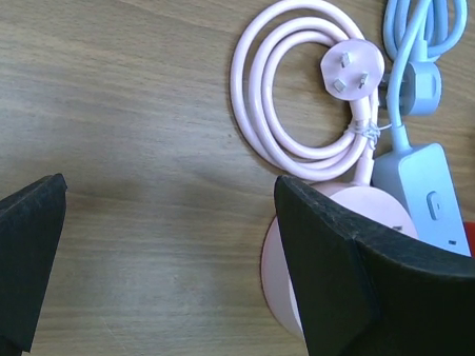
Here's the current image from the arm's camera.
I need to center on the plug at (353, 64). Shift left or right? Right
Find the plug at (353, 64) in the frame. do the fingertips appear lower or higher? Lower
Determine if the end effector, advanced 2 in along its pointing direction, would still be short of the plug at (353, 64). Yes
